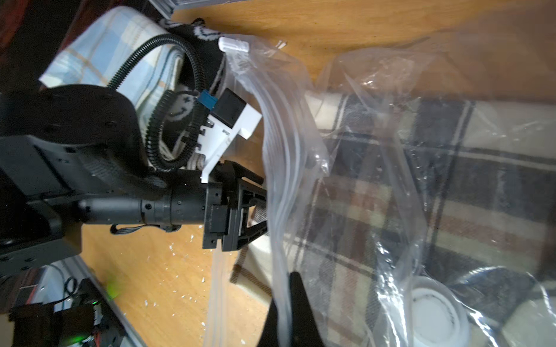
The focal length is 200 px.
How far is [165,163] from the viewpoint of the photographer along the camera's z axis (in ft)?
0.62

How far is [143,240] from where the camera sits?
434 millimetres

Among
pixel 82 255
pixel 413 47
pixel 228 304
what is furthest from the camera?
pixel 82 255

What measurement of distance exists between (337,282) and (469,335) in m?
0.11

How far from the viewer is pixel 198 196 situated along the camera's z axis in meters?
0.20

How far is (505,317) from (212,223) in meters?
0.26

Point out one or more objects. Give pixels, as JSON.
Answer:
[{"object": "round white valve disc", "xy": [434, 311]}]

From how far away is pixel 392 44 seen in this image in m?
0.29

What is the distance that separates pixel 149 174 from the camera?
177 millimetres

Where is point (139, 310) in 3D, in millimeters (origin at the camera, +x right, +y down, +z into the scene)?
(-272, 252, 396)

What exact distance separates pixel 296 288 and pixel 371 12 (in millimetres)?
398

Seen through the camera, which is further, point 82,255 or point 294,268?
point 82,255

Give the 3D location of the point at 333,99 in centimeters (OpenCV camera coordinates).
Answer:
(8.2, -10.1, 28.9)

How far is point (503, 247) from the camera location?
169 millimetres

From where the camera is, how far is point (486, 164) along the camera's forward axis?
0.19 m

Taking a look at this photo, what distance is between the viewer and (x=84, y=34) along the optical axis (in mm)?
369

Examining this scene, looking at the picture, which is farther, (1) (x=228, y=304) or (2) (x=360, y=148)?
(1) (x=228, y=304)

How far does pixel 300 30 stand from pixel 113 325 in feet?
2.12
